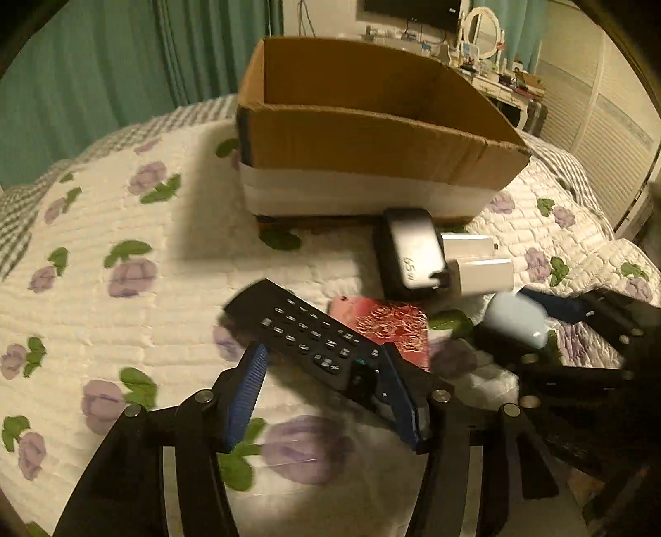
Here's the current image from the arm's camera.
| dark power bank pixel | (413, 256) |
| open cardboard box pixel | (372, 136) |
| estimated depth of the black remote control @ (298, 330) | 145 mm |
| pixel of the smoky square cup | not in view |
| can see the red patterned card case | Y |
